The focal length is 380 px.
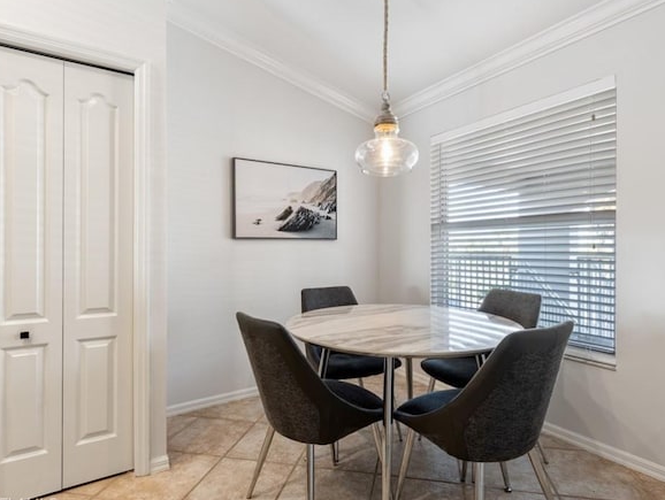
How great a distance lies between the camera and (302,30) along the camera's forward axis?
8.93 feet

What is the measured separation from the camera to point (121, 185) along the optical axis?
2.04 metres

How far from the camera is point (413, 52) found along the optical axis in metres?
2.79

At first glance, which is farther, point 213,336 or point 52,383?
point 213,336

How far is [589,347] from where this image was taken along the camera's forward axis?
2.31m

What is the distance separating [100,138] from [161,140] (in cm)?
29

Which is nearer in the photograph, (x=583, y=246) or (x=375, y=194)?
(x=583, y=246)

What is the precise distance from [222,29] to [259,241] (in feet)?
5.39

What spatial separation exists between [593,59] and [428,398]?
220 centimetres

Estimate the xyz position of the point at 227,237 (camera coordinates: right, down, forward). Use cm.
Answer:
(-83, -10, 300)

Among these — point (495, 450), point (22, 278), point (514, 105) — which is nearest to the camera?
point (495, 450)

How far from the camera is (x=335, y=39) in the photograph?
9.08 ft

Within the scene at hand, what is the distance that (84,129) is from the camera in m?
1.94

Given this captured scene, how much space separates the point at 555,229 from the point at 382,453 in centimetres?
183

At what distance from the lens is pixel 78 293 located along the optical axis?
1.95 m

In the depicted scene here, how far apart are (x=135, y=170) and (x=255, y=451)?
1.76 metres

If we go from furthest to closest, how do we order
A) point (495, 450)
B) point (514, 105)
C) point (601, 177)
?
point (514, 105)
point (601, 177)
point (495, 450)

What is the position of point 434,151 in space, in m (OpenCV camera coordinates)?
(0.91, -0.88, 3.35)

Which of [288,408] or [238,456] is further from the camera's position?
[238,456]

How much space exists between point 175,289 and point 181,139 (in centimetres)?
109

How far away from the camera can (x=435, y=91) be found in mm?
3247

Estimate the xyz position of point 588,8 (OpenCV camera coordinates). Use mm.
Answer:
(1495, -1411, 2170)

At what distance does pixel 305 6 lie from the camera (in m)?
2.45
